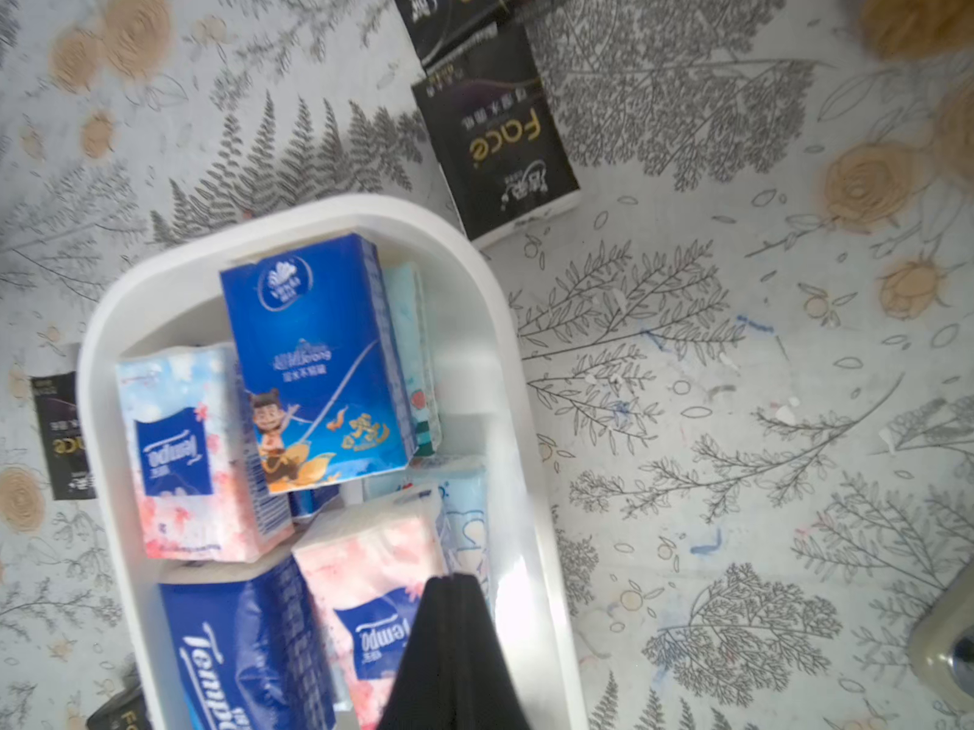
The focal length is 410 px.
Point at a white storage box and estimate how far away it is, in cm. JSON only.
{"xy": [161, 307], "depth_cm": 14.9}
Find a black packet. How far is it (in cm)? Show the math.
Pixel: (482, 101)
Opposite edges: (437, 156), (552, 115)
Apparent span = √((552 − 437)² + (156 − 115)²) = 122 px
Actual span ≈ 4.5 cm
Depth = focal length × actual span / apparent span = 410 × 4.5 / 122 = 15.1 cm
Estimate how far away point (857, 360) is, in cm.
15.6
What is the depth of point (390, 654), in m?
0.138
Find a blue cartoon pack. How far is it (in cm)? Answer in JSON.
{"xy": [304, 299], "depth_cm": 13.2}
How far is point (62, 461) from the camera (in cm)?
21.2
